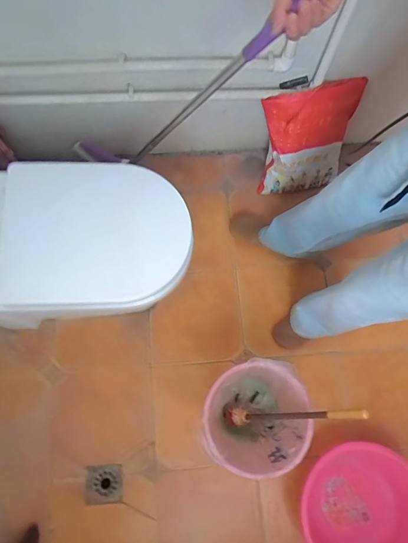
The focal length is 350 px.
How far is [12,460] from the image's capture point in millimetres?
1017

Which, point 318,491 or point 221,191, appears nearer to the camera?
point 318,491

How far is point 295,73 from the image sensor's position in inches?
37.65

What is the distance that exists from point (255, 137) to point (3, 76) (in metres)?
0.79

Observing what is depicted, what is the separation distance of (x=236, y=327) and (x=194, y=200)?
18.04 inches

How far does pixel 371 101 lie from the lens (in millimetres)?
1076

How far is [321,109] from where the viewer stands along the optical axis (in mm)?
1021

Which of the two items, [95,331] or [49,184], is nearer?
[49,184]

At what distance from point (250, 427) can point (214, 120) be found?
3.144 ft

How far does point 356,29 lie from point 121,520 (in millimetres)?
1447

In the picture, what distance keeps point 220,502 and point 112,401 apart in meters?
0.44

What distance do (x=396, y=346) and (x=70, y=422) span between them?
1.04 m

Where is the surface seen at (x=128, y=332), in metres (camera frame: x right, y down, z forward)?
(-0.241, 0.196, 1.139)

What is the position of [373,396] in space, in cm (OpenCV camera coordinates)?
(52.1, 38.5, 109.0)

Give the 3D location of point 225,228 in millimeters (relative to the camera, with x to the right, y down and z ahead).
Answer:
(74, -146, 1213)

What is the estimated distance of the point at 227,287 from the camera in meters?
1.20

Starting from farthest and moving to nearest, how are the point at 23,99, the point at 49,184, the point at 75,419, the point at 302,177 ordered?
the point at 302,177 → the point at 75,419 → the point at 23,99 → the point at 49,184

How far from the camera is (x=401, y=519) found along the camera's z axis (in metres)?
0.96

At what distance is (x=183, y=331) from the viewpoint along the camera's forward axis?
45.14 inches

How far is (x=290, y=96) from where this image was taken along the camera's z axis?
38.74 inches

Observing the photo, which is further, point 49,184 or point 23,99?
point 23,99

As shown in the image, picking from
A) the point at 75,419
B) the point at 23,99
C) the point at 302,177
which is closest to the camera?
the point at 23,99

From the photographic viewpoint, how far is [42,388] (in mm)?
1066
